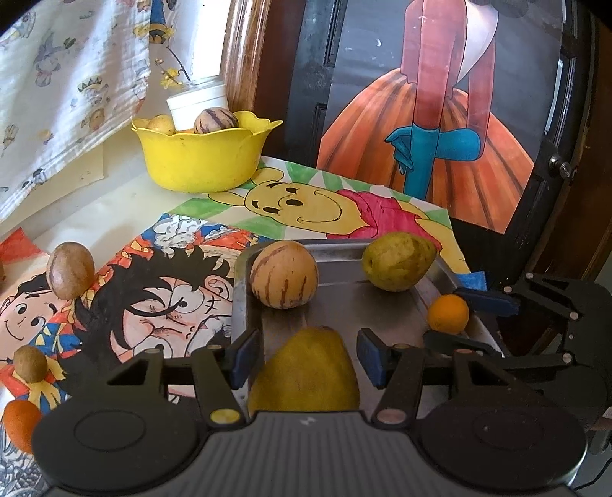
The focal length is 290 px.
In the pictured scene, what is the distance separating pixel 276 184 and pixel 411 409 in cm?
41.2

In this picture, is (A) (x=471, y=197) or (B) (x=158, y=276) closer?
(B) (x=158, y=276)

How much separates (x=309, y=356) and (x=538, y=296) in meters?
0.175

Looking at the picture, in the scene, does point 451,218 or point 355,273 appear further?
point 451,218

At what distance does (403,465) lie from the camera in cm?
4.3

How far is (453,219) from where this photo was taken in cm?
71.2

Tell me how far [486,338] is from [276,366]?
174 millimetres

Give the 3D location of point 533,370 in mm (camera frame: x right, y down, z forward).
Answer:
(132, 62, 118)

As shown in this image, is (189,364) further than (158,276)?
No

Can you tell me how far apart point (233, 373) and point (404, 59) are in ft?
2.338

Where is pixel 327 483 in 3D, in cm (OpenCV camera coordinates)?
(0.3, 3.9, 4.0)

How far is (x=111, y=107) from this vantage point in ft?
0.858

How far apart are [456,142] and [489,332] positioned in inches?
23.08

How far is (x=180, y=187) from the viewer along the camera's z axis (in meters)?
0.337

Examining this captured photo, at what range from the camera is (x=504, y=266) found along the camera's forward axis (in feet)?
2.480

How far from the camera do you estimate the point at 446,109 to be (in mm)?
554

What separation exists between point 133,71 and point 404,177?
64.0 centimetres

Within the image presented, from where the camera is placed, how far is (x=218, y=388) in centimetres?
7.2

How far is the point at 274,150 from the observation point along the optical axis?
64.8cm

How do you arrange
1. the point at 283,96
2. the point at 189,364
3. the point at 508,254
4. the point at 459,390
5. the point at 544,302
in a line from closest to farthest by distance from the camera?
1. the point at 459,390
2. the point at 189,364
3. the point at 544,302
4. the point at 283,96
5. the point at 508,254

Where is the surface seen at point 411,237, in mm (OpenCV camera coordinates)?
(85, -23, 224)

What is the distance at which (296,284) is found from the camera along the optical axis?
0.653 ft

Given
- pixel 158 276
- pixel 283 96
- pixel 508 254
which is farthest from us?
pixel 508 254
